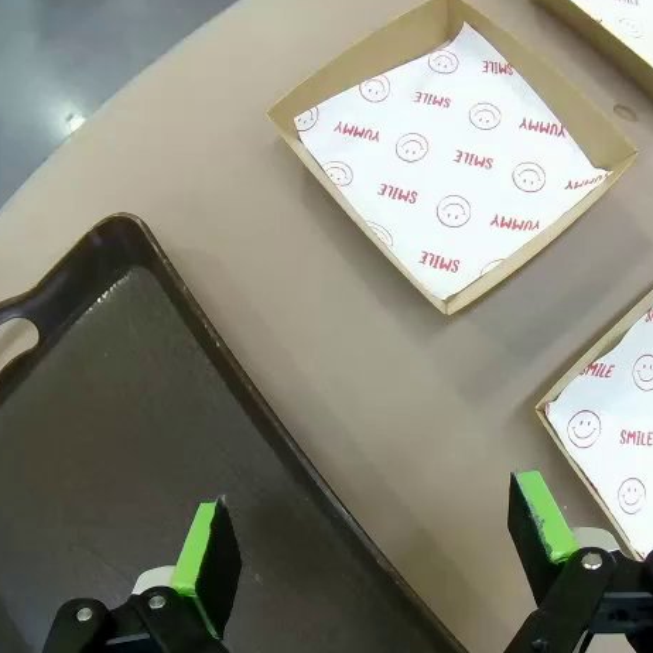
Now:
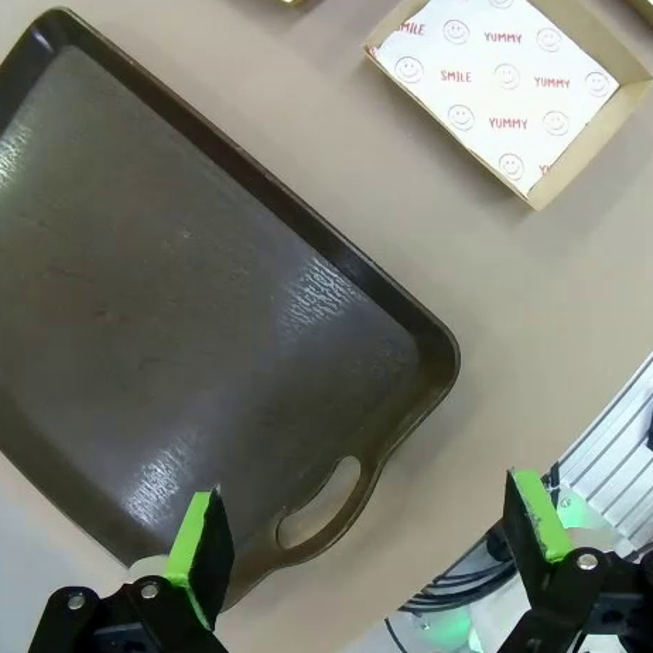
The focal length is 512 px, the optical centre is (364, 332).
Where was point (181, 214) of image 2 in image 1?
[257, 551]
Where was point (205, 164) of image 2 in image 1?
[298, 501]
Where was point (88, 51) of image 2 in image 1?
[165, 286]
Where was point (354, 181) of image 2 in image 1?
[484, 561]
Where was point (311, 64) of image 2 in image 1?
[459, 394]
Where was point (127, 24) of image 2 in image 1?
[221, 263]
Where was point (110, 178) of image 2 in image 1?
[173, 475]
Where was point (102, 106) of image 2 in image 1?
[174, 374]
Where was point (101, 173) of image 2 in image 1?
[161, 462]
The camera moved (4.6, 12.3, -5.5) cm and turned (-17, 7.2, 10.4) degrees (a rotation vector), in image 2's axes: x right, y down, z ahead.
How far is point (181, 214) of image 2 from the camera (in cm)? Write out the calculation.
Same point in image 1: (257, 551)
Lens distortion: too large to triangulate
Depth by eye ~ 30.7 cm
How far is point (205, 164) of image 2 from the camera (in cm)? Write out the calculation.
Same point in image 1: (298, 501)
Lens distortion: too large to triangulate
Depth by eye ~ 30.2 cm
